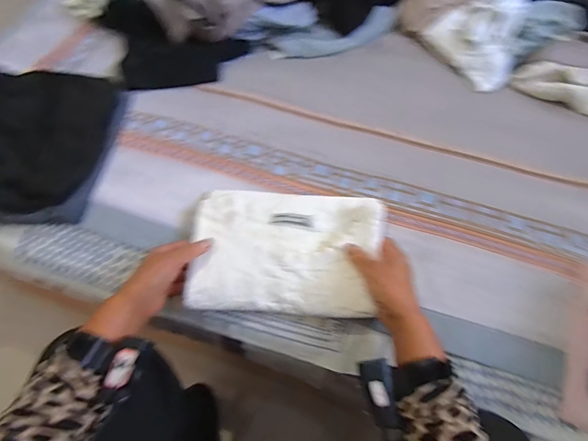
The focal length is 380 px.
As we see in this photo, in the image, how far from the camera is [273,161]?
2.069 feet

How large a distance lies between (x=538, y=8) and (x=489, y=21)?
0.09 meters

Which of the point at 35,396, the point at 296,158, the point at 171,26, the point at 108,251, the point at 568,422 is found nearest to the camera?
the point at 35,396

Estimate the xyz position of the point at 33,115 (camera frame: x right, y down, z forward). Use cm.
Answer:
(-41.4, -16.5, 61.7)

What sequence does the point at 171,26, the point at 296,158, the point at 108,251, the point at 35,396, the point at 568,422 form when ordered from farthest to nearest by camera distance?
1. the point at 171,26
2. the point at 296,158
3. the point at 108,251
4. the point at 568,422
5. the point at 35,396

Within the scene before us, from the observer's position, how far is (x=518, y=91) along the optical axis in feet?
2.40

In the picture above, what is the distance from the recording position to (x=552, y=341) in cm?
47.9

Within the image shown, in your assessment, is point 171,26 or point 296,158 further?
point 171,26

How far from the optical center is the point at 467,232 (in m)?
0.56

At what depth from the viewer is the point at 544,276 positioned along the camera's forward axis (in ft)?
1.64

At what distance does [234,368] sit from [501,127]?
98.9 cm

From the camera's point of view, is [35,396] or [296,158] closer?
[35,396]

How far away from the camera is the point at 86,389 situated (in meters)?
0.39

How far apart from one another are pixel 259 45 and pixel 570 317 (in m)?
0.72

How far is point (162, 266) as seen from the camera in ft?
1.57

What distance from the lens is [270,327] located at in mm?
513

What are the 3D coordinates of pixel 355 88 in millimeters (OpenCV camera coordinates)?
(125, -263, 765)

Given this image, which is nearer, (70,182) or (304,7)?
(70,182)

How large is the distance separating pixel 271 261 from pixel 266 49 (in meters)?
0.48

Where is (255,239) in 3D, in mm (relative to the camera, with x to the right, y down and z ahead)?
(-55, 28, 535)

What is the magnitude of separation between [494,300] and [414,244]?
131 millimetres

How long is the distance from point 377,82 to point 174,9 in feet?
1.34

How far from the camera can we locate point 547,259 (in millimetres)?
524
